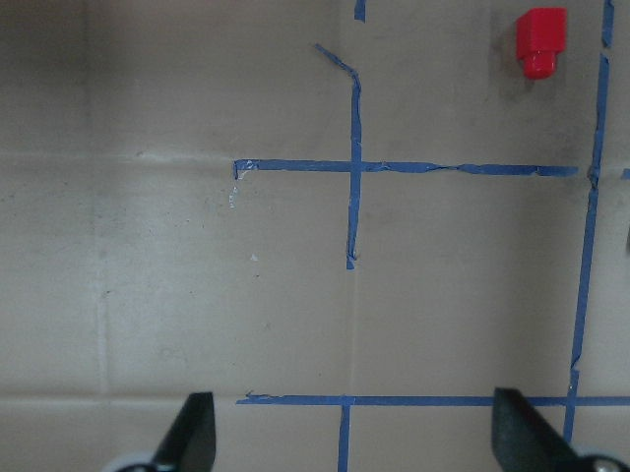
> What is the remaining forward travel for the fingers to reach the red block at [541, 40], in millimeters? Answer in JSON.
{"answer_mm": 267}
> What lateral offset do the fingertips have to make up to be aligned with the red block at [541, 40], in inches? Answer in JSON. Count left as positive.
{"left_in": -7.3}
